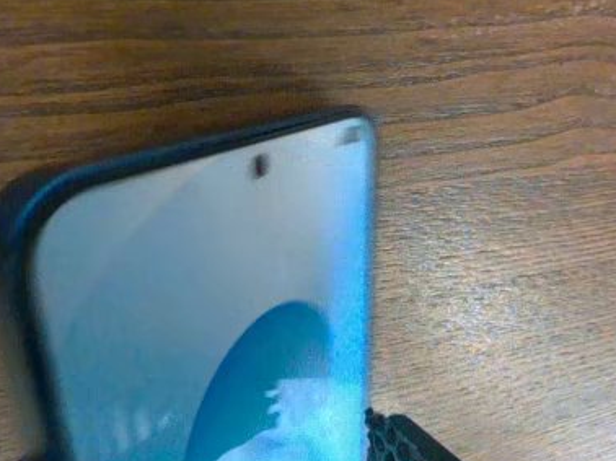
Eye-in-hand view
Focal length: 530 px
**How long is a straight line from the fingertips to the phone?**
approx. 0.037 m

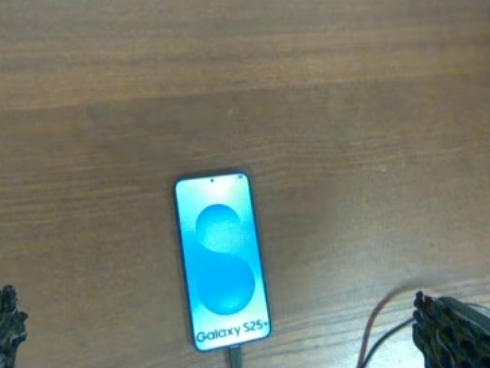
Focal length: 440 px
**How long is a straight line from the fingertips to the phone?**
approx. 0.319 m

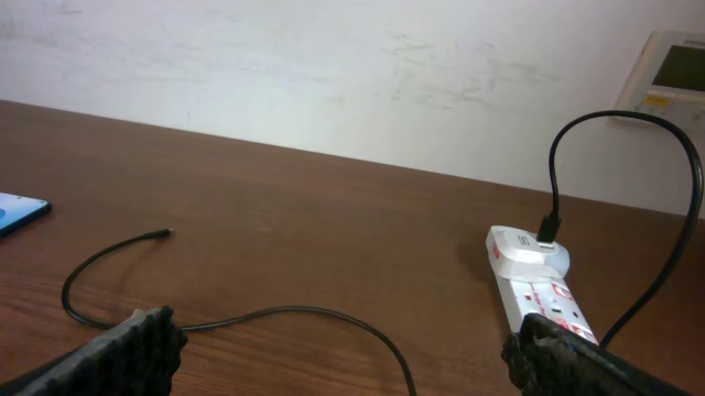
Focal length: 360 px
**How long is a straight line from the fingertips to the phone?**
approx. 0.446 m

